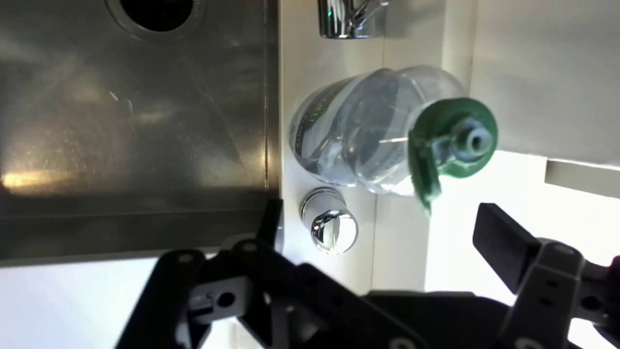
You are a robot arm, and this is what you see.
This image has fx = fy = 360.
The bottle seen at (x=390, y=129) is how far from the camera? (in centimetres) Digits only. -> 14.7
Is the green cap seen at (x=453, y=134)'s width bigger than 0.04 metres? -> No
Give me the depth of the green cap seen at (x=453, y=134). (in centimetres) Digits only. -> 12.0
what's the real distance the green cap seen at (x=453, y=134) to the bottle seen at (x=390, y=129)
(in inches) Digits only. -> 1.3
